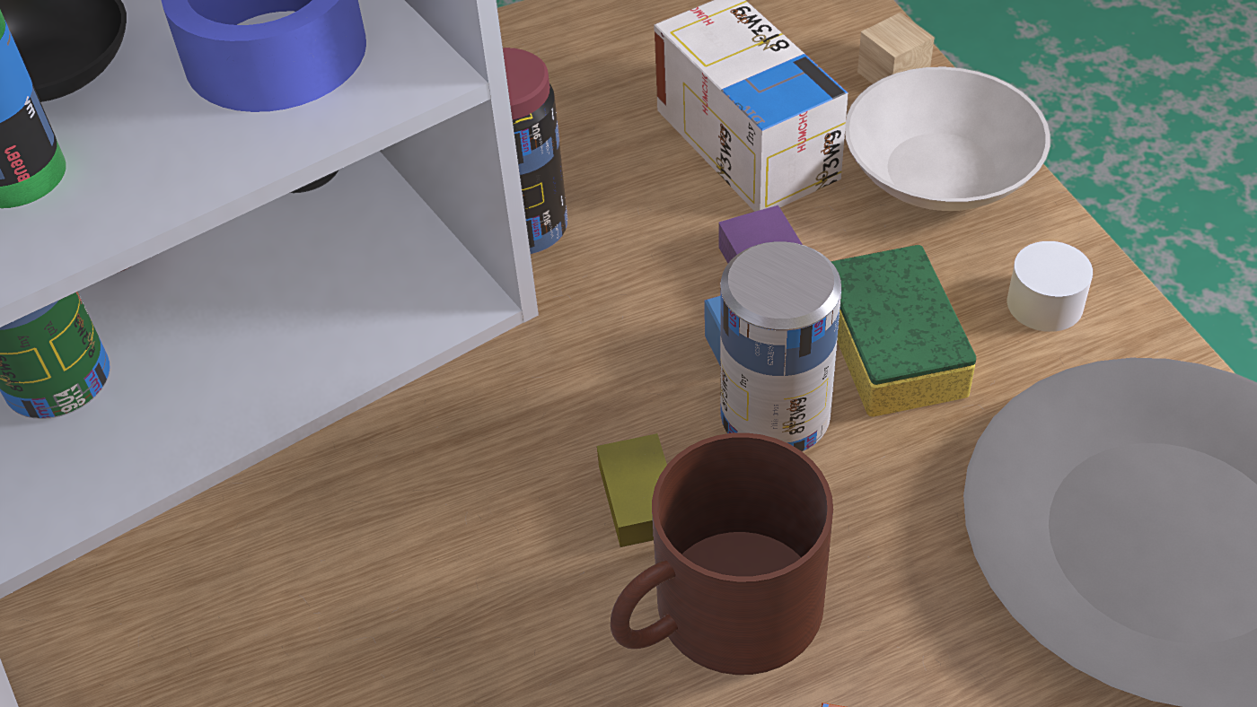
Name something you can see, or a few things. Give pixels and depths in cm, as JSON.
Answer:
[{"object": "bowl", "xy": [946, 137], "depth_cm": 108.2}, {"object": "can", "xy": [778, 342], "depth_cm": 82.9}]

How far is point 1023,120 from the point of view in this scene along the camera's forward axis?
3.461 feet

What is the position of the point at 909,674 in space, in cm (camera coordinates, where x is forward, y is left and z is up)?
(81.5, -14.9, -17.0)

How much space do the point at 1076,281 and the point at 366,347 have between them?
444mm

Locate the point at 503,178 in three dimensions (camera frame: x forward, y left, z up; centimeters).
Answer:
(89.6, 7.3, 10.2)

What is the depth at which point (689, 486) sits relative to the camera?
2.705ft

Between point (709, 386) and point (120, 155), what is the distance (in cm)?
36.9

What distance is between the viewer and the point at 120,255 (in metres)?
0.770

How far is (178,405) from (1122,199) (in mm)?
1726

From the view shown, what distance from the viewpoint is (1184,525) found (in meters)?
0.863

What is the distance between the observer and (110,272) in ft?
2.536

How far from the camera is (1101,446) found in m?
0.900

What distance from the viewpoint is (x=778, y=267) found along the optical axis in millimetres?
845

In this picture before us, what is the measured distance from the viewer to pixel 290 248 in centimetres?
103.0

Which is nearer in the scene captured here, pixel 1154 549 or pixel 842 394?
pixel 1154 549

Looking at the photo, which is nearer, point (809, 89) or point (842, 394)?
point (842, 394)

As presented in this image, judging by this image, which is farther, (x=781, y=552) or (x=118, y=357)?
(x=118, y=357)

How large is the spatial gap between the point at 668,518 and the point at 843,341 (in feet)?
0.639
